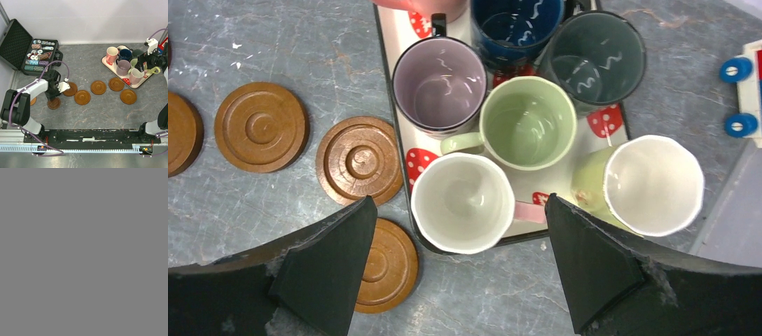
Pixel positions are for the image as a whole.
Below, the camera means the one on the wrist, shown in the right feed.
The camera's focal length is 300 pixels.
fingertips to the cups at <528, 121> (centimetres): 23.9
